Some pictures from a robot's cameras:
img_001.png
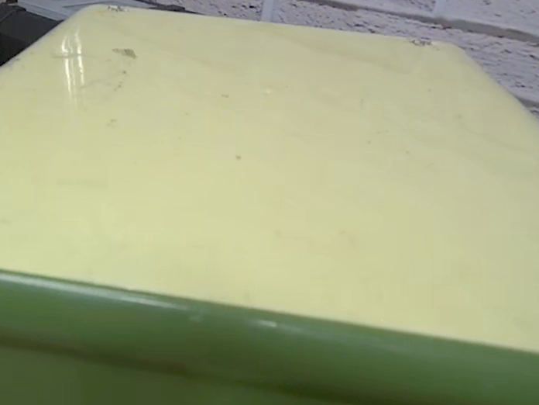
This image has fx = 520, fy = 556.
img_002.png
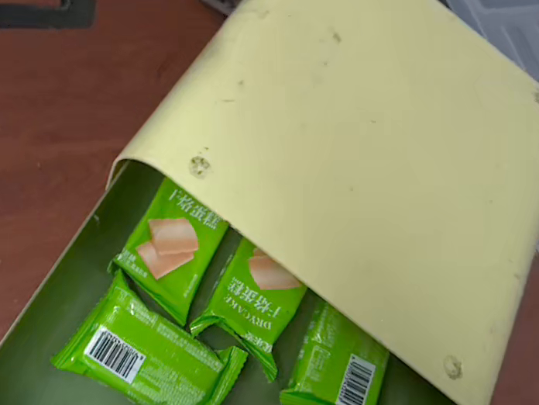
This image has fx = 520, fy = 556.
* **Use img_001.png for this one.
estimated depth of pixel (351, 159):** 0.14m
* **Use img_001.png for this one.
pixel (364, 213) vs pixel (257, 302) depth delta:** 0.03m
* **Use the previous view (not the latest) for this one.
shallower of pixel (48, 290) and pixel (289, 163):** pixel (48, 290)
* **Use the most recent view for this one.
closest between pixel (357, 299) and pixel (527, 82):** pixel (357, 299)
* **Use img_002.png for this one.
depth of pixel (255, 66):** 0.25m
